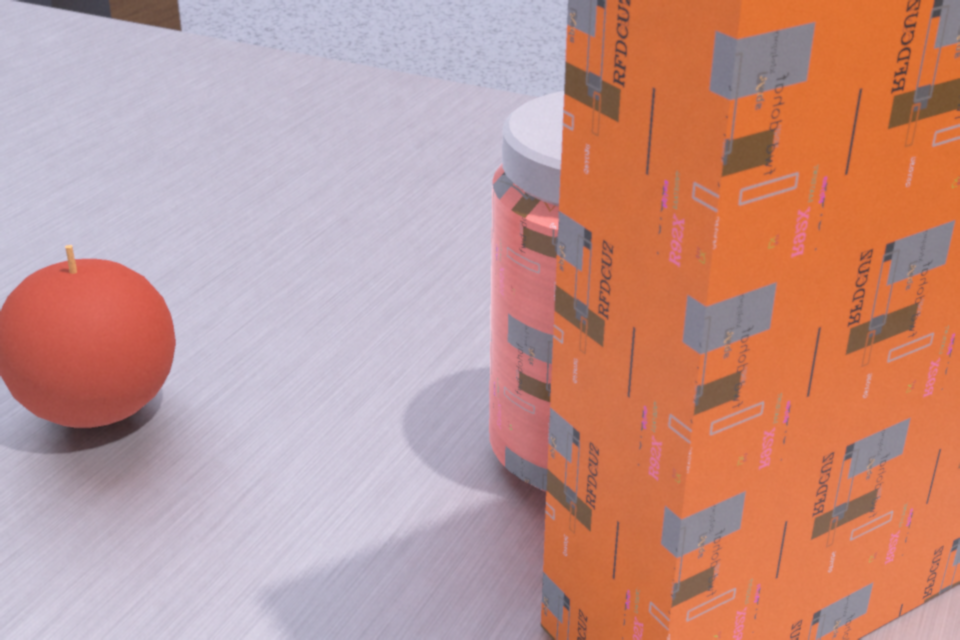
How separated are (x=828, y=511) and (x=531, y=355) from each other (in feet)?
0.360

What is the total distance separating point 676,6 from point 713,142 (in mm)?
28

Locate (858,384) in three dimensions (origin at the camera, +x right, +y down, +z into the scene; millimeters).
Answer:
(94, 16, 310)

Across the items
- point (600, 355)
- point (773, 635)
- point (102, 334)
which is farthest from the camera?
point (102, 334)

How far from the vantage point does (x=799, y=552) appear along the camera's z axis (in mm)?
331

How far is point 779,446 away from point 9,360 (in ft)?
0.881

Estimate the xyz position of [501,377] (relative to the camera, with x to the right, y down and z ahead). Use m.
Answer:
(0.007, 0.019, 0.418)

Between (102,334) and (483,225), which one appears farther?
(483,225)

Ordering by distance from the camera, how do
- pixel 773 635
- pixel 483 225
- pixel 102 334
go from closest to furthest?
pixel 773 635 → pixel 102 334 → pixel 483 225

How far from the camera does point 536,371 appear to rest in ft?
1.314

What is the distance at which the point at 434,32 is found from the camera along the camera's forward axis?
324.7cm

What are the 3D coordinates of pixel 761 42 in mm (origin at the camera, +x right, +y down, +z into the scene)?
(54, -53, 239)

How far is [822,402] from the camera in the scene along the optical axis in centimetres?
30.5

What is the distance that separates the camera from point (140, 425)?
0.463 m

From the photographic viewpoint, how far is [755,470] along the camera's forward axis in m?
0.303

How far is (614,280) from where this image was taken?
11.48 inches

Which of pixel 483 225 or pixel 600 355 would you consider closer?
pixel 600 355

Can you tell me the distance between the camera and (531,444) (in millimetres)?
416

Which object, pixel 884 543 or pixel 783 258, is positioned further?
pixel 884 543

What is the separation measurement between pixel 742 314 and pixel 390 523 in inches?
7.14

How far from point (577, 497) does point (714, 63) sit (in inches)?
5.33

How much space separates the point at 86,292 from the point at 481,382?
151 millimetres

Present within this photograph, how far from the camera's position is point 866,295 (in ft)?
0.968
